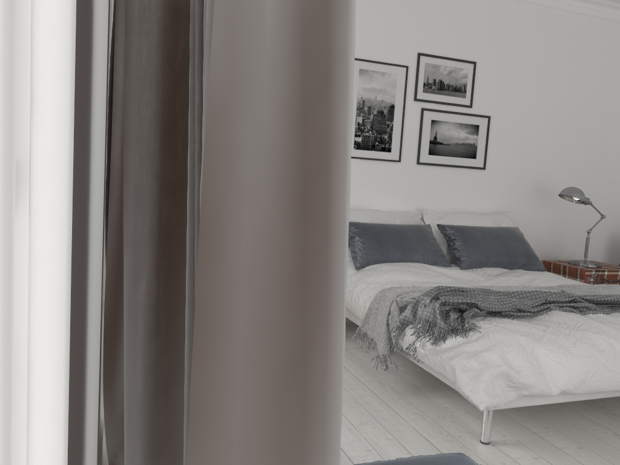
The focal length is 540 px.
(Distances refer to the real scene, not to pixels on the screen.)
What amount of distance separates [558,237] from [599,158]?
904 mm

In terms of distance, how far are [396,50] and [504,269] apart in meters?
2.01

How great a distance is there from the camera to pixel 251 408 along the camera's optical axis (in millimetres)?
285

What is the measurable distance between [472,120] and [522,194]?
90cm

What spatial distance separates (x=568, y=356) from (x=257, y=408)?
254cm

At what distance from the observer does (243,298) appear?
274 millimetres

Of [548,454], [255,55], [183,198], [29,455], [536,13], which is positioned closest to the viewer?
[29,455]

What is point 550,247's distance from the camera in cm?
532

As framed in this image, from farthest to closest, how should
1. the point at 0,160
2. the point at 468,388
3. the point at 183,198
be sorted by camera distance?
the point at 468,388, the point at 183,198, the point at 0,160

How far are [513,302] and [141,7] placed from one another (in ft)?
8.69

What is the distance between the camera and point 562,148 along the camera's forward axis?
5231 mm

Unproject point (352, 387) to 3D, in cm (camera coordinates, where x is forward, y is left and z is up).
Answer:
(310, -25, -89)

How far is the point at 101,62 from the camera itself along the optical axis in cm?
102

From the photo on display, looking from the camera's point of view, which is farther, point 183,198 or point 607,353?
point 607,353

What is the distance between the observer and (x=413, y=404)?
291cm

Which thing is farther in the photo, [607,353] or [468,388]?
[607,353]

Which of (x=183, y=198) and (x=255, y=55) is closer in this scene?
(x=255, y=55)

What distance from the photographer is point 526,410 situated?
9.61 ft

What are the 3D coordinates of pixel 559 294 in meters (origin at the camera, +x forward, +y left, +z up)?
(3.10, -1.44, -0.36)

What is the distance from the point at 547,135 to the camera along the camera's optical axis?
5150mm

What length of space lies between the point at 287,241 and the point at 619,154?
6.14 meters

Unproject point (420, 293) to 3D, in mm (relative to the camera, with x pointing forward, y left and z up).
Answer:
(3022, -622, -346)

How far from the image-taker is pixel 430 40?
461 cm
